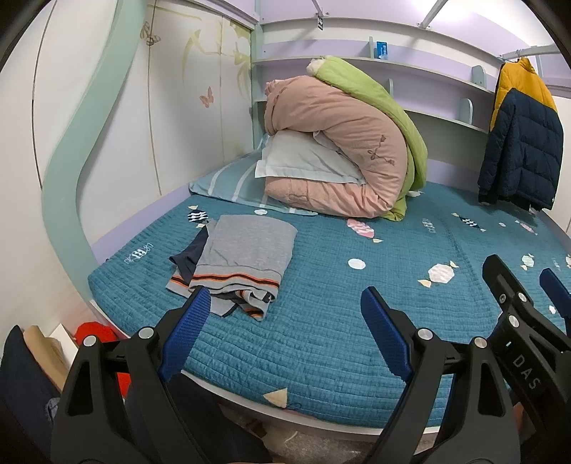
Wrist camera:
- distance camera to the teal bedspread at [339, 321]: 14 inches.
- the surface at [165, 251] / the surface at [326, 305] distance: 17 inches.
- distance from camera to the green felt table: Not found.
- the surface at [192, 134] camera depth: 30 inches.
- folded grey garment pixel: [246, 255]
